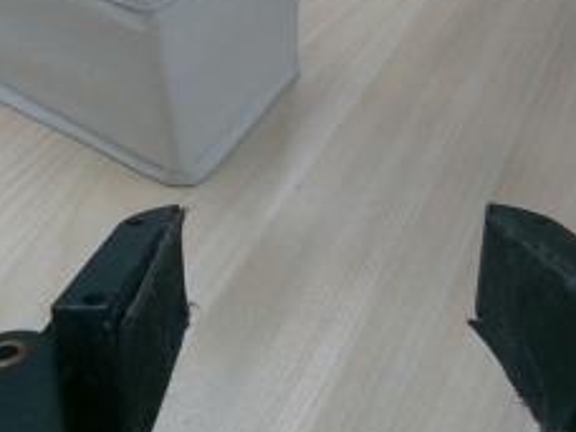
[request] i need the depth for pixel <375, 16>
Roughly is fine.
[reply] About 333 mm
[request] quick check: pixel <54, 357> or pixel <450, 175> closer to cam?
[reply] Pixel <54, 357>
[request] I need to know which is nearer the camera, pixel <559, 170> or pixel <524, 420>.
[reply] Pixel <524, 420>
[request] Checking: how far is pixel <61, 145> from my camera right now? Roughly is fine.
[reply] About 262 mm
